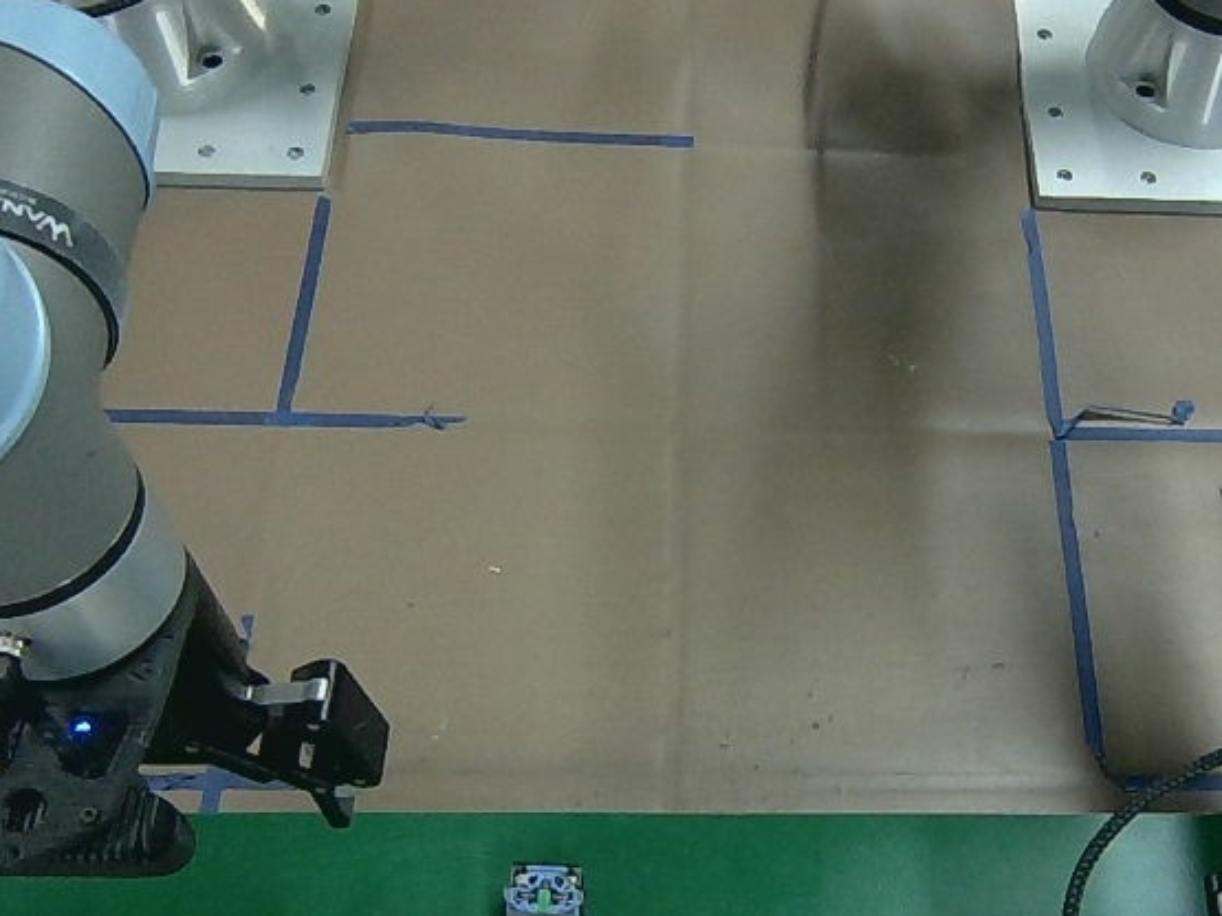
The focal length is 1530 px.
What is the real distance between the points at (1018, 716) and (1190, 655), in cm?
11.4
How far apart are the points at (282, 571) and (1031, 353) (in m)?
0.49
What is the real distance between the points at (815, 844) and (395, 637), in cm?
29.2
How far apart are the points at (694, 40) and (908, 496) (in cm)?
42.1
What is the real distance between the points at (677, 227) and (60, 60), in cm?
57.9
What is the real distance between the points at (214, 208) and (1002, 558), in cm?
58.3
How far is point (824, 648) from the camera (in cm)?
89.8
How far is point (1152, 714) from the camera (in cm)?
89.1
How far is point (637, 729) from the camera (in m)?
0.87
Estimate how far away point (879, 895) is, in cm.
76.0
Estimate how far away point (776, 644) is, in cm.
90.0
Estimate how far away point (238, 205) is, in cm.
104.4
